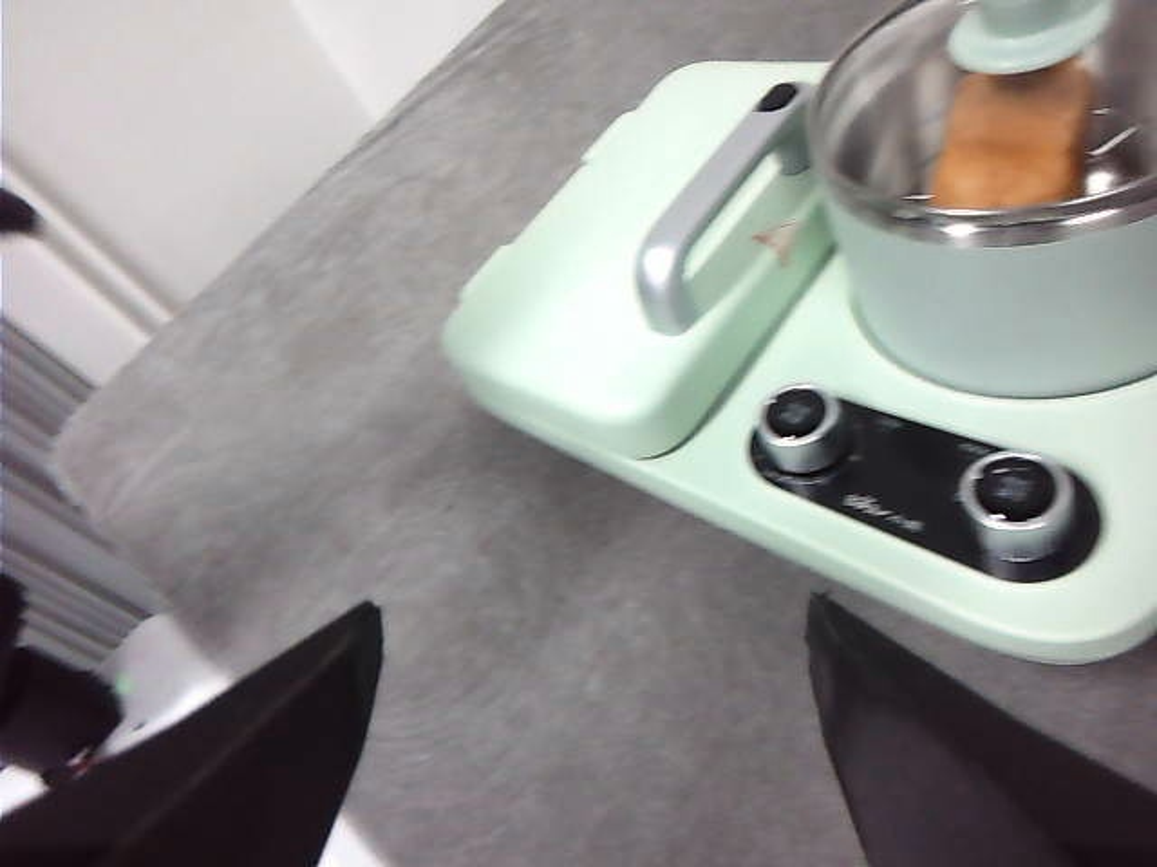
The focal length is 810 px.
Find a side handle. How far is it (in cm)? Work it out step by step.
Location: (772, 127)
Edge pixels: (645, 314), (811, 86)
Apparent span = sqrt((811 - 645)**2 + (314 - 86)**2) = 282 px
Physical span ~ 13.0 cm
Distance from the camera = focal length * physical span / apparent span = 810 * 13.0 / 282 = 37.3 cm
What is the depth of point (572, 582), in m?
0.419
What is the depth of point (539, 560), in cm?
43.7
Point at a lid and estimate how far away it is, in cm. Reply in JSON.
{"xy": [877, 116], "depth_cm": 32.0}
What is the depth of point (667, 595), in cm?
39.1
